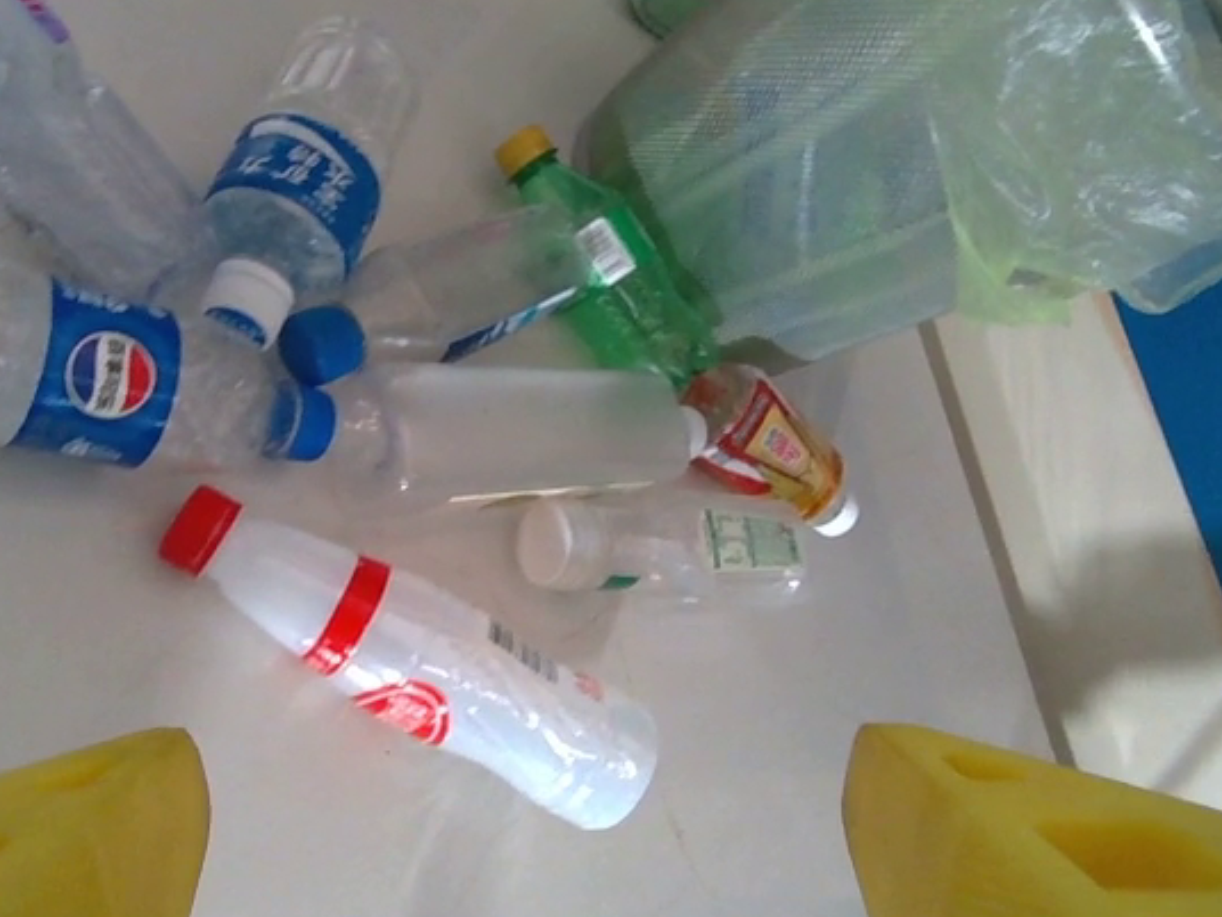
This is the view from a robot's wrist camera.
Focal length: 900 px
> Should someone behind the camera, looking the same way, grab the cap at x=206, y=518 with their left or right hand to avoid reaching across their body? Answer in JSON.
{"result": "left"}
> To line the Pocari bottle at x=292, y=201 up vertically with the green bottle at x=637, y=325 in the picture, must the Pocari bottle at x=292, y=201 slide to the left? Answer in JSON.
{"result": "no"}
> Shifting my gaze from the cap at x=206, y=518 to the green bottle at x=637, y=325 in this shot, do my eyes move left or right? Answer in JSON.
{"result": "right"}
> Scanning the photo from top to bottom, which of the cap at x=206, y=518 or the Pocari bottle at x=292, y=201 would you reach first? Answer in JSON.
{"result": "the Pocari bottle"}
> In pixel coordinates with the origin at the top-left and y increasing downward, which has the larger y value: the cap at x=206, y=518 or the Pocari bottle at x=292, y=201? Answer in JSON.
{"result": "the cap"}
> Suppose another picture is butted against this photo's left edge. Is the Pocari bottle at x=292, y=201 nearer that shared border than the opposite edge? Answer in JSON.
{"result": "yes"}
